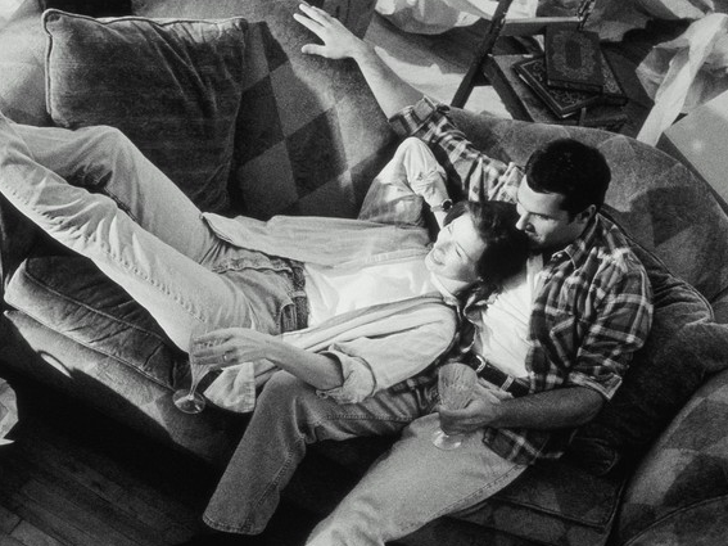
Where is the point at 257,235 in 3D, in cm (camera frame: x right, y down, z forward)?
(-24, -8, 243)

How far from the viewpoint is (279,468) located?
2.16 metres

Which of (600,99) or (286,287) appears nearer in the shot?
(286,287)

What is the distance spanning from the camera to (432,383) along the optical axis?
2.29 meters

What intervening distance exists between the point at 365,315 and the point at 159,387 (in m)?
0.45

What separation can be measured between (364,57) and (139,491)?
1.10m

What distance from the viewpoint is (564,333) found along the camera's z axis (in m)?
2.27

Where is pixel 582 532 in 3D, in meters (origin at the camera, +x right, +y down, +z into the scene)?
(0.44, 0.52, 2.23)

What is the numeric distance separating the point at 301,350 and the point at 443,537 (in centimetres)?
51

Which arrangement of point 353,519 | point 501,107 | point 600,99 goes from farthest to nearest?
point 501,107 → point 600,99 → point 353,519

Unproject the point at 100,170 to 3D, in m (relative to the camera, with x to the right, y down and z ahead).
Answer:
(-0.53, -0.21, 2.20)

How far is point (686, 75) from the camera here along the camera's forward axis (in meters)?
3.77

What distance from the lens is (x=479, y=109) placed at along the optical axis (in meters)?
3.88

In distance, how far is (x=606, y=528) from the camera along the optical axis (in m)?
2.25

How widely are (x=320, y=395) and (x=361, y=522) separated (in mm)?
254

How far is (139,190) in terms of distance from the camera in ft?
7.39

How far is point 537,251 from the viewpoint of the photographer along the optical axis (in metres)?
2.29

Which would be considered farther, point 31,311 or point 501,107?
point 501,107

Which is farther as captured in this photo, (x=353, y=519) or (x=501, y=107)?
(x=501, y=107)

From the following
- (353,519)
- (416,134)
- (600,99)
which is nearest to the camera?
(353,519)

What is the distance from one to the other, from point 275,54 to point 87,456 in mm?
1005

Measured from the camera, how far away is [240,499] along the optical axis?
7.09 ft

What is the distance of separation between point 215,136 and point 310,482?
791mm
